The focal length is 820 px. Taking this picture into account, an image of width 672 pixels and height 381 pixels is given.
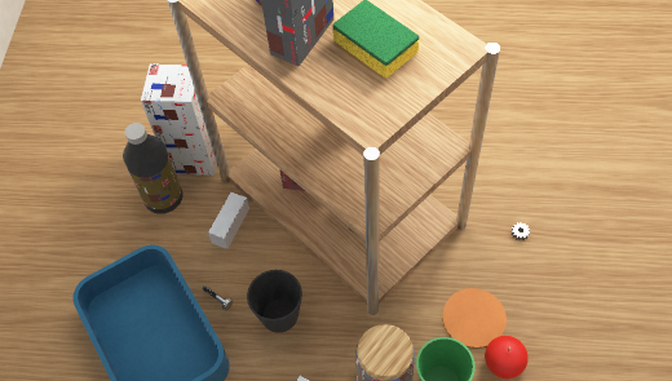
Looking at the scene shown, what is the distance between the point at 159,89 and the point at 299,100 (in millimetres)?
367

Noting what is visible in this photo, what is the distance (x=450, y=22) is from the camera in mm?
967

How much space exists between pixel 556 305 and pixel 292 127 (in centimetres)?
47.7

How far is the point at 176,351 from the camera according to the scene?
121.1cm

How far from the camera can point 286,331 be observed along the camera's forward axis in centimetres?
122.4

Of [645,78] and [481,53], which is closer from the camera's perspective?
[481,53]

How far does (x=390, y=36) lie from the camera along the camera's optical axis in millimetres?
921

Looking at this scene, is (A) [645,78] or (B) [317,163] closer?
(B) [317,163]

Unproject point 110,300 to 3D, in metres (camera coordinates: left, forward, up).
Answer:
(0.348, 1.259, -0.169)

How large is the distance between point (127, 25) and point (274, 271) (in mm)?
651

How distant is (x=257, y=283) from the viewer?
1.195m

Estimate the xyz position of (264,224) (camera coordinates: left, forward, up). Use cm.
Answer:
(11.6, 132.1, -5.4)

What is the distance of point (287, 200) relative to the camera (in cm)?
132.2

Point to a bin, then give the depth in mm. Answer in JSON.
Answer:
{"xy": [150, 333], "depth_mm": 1228}

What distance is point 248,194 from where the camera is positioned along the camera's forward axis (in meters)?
1.331

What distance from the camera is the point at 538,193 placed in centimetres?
133.0

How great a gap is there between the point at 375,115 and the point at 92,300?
60.7 cm

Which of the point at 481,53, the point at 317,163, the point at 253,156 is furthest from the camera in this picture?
the point at 253,156

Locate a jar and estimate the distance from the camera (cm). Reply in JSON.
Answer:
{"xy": [384, 364], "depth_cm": 107.1}
